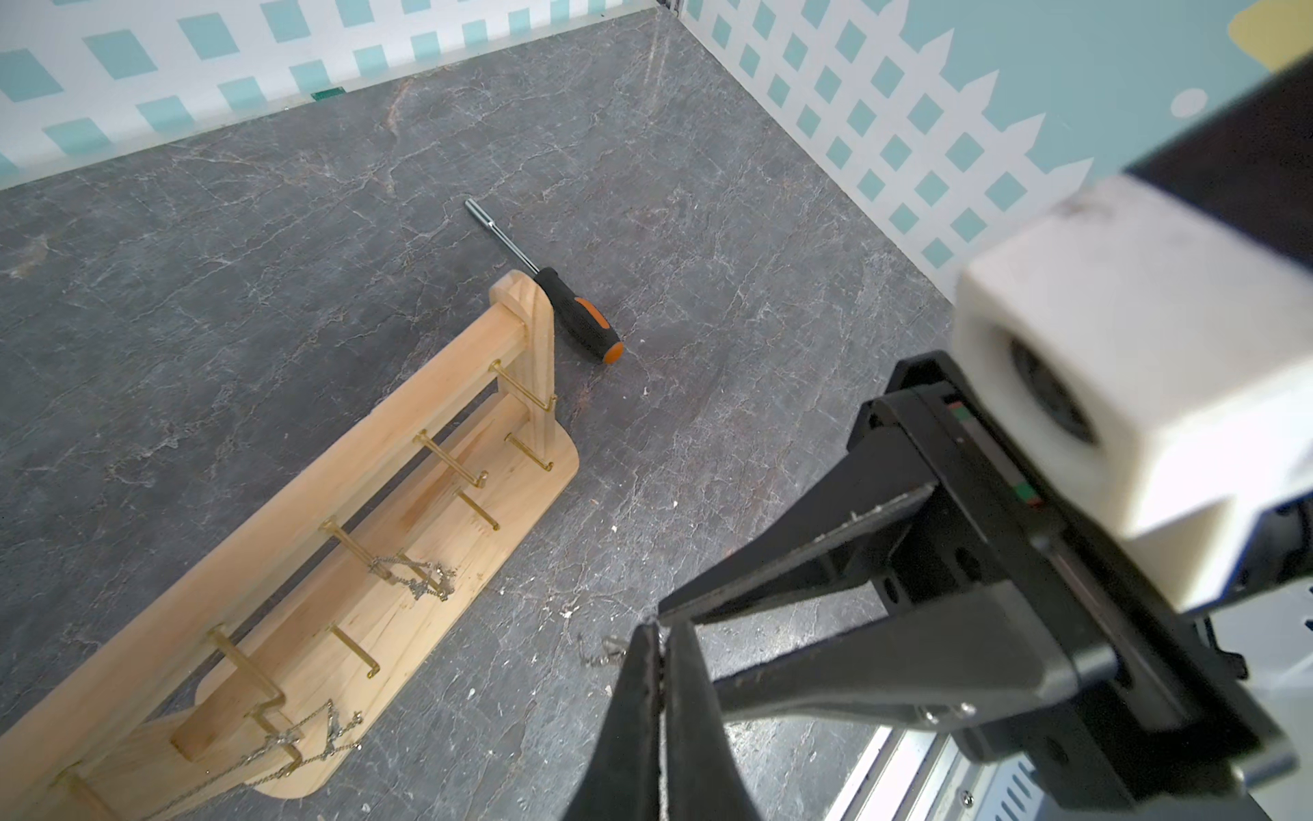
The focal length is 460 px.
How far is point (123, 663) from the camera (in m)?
0.130
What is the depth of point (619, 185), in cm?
48.9
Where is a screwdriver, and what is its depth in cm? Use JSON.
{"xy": [585, 323], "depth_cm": 38.8}
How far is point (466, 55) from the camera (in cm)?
53.5
